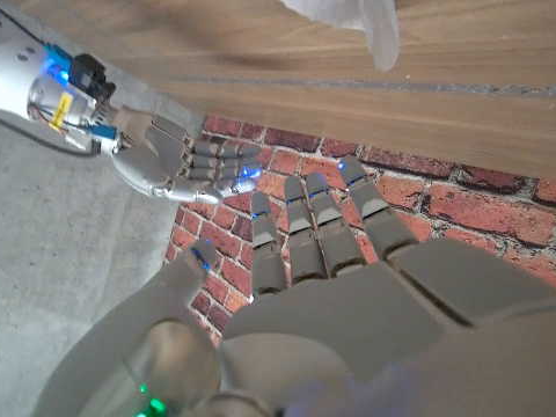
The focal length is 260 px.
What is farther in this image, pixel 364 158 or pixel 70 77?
pixel 364 158

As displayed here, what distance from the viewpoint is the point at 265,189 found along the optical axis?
0.76 m

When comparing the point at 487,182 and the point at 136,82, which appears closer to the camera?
the point at 487,182

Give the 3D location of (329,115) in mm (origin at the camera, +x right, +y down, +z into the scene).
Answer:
(98, -167, 519)

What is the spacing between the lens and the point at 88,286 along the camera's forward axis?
804 mm

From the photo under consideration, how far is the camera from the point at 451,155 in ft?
1.65

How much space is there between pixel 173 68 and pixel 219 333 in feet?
2.21

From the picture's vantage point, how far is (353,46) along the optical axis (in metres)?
0.30

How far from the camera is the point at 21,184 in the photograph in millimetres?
605

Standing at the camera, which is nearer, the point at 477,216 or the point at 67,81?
the point at 67,81

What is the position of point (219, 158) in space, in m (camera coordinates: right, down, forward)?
(-0.075, -0.059, 0.322)

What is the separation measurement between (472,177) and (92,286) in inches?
42.13

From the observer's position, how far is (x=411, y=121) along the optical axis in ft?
1.39

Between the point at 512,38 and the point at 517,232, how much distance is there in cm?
36.2

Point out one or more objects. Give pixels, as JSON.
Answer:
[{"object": "filter", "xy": [378, 24]}]

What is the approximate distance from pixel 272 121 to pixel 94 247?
67.1cm

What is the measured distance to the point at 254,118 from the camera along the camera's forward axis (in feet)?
2.46

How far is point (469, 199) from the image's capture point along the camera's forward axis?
0.51 meters
